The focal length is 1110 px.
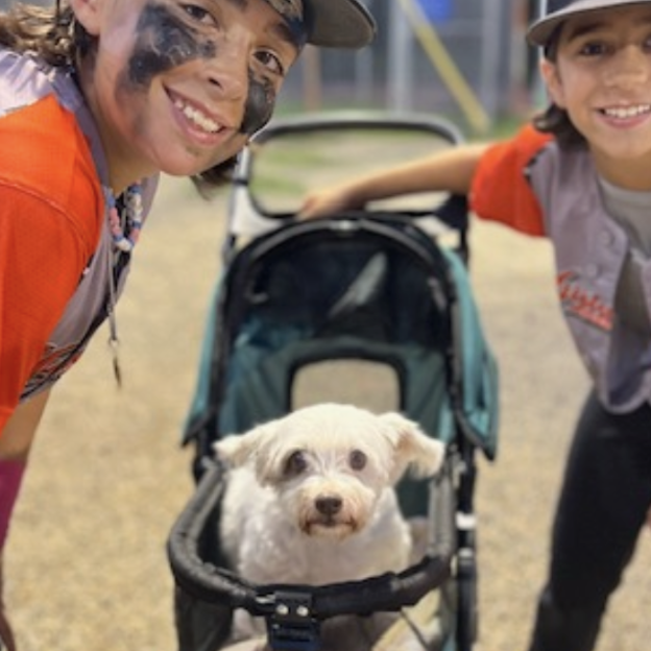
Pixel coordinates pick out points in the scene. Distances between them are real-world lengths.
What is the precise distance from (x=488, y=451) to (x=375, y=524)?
40 centimetres

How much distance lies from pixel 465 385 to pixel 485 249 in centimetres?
599

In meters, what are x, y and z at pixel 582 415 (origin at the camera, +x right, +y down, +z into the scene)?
(0.66, 0.23, 2.87)

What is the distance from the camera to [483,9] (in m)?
16.6

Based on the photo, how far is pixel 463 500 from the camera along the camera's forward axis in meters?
2.60

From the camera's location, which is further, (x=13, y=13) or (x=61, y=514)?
(x=61, y=514)

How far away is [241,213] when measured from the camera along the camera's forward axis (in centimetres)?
341

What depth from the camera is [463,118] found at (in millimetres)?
16547

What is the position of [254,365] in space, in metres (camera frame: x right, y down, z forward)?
(-0.20, 0.11, 3.12)

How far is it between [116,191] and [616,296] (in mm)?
1342

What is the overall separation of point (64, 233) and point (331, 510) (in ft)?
2.99

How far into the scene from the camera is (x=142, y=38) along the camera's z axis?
5.23 feet

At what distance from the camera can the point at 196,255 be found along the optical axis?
8.67 metres

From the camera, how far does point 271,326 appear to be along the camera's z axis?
322cm

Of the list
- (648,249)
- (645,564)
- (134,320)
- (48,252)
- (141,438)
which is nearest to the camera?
(48,252)

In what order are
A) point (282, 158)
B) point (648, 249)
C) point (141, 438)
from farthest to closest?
1. point (282, 158)
2. point (141, 438)
3. point (648, 249)

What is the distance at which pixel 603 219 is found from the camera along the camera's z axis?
100 inches

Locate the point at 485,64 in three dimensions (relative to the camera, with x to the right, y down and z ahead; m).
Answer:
(2.39, -3.89, 16.75)

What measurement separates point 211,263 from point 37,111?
274 inches

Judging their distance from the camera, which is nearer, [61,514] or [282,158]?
[61,514]

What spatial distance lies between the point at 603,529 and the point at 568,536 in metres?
0.10

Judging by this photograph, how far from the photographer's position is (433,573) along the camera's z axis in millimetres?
1978

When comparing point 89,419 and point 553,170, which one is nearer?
point 553,170
